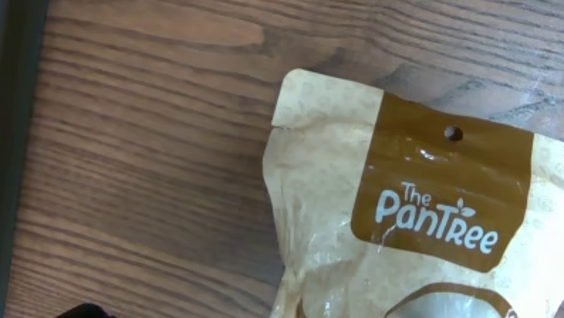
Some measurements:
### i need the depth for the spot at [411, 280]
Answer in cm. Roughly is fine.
18 cm.

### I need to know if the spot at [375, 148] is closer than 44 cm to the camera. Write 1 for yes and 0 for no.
1

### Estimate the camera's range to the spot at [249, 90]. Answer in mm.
Around 225 mm.

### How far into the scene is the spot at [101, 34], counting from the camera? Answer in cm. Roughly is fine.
It's roughly 24 cm from the lens.

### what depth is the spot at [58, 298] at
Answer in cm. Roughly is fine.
26 cm or so.

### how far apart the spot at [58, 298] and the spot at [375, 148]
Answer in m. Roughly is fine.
Around 0.20 m.

